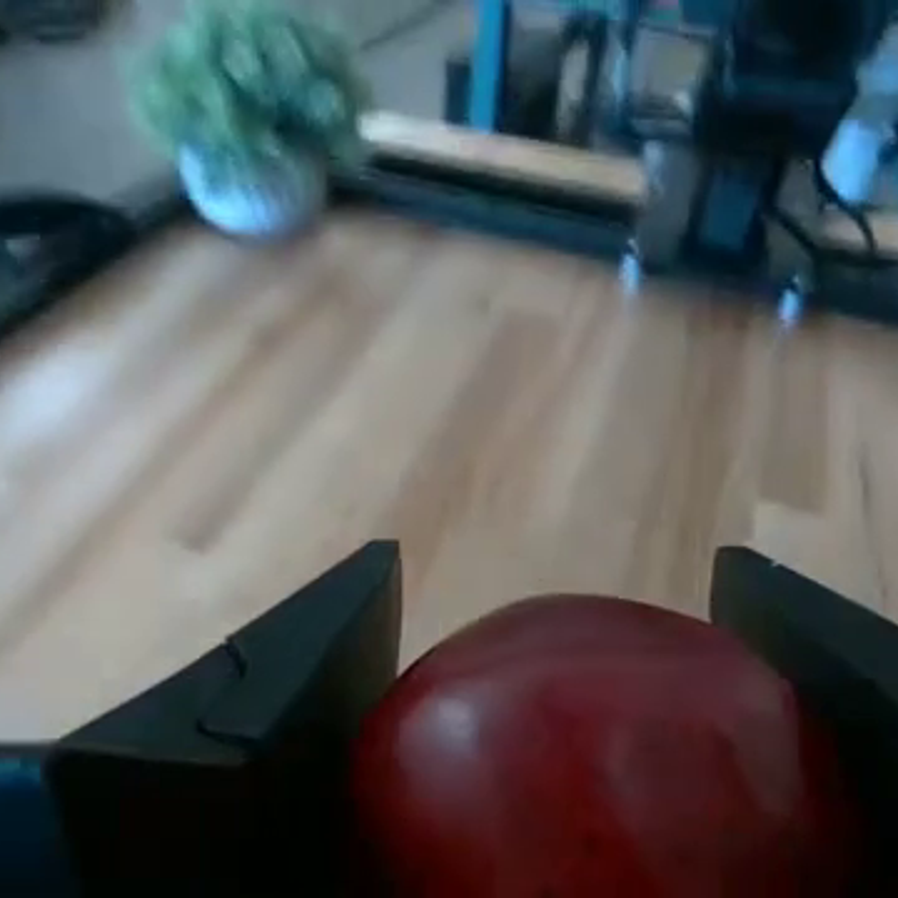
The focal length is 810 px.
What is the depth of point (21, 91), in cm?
320.1
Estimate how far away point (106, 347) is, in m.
0.453
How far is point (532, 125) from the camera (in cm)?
203.6
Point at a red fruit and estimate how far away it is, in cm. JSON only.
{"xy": [592, 759], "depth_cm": 6.9}
